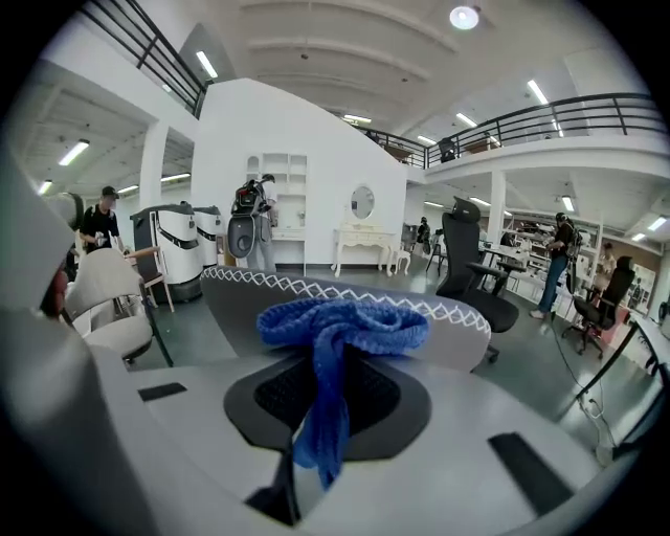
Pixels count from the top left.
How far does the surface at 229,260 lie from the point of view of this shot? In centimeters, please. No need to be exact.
Depth: 191 cm.

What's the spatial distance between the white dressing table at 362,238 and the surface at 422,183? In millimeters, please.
3407 mm or so.

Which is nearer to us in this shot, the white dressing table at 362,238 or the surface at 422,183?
The white dressing table at 362,238 is closest.

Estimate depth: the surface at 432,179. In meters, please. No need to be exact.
Around 3.82 m.

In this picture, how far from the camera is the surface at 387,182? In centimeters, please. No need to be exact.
Estimated at 261 cm.

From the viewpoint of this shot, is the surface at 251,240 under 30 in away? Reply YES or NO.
NO

